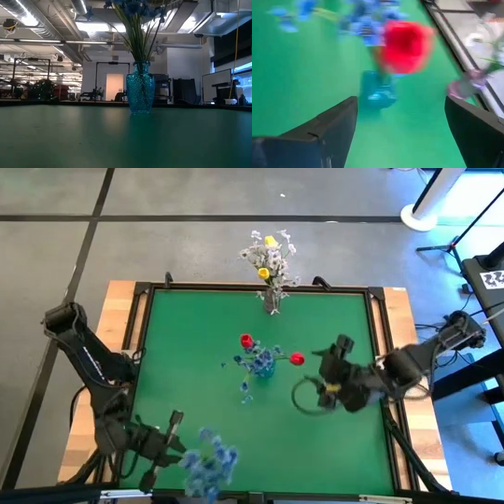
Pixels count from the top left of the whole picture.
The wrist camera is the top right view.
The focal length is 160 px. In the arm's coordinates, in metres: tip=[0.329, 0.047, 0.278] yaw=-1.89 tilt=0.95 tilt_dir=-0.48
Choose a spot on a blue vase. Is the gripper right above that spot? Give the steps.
Blue vase: pixel (376, 91)
Going straight down, the gripper lands at: (362, 157)
Error right in the picture ≈ 0.010 m
Error up in the picture ≈ 0.107 m
Picture right, in the arm's axes = (cos(yaw), sin(yaw)) = (cos(-1.89), sin(-1.89)) = (-0.314, -0.949)
Picture up, in the arm's axes = (-sin(yaw), cos(yaw)) = (0.949, -0.314)
Move = error right × picture right + error up × picture up = 0.010 × (-0.314, -0.949) + 0.107 × (0.949, -0.314) = (0.098, -0.043) m
New position = tip + move = (0.329, 0.047) + (0.098, -0.043) = (0.427, 0.004) m
Length of the move = √(0.098² + (-0.043)²) = 0.107 m
Lined up (within 0.02 m)? 0.107 ≥ 0.02, so no
